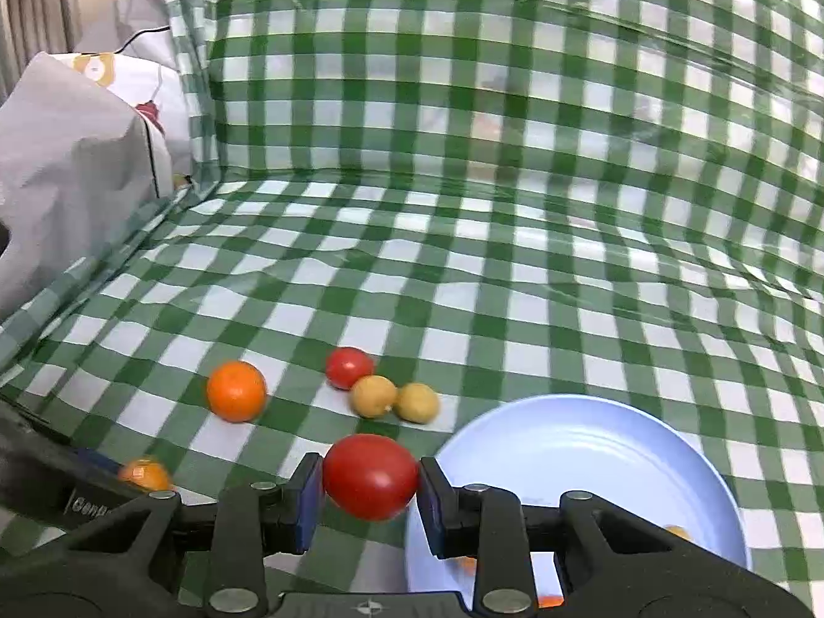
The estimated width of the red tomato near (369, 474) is 1 in.
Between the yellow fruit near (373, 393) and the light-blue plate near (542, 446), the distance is 4 in.
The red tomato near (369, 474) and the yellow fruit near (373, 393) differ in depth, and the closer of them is the red tomato.
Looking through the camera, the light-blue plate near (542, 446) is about 11 in away.
